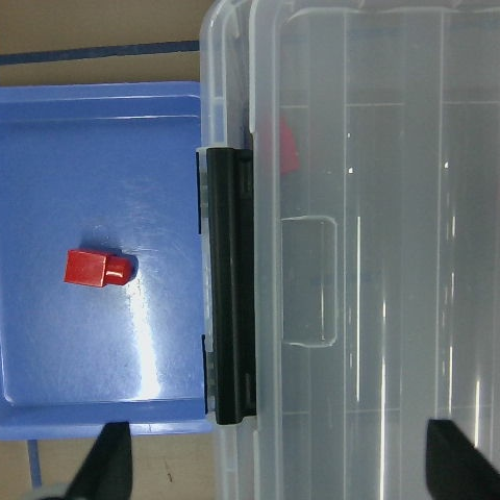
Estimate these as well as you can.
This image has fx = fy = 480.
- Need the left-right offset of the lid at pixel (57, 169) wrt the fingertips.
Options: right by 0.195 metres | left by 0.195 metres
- left by 0.195 metres
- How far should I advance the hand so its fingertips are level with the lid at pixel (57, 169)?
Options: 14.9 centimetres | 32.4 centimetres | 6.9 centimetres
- 32.4 centimetres
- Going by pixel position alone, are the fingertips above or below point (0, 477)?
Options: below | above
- above
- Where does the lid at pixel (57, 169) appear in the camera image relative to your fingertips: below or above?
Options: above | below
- above
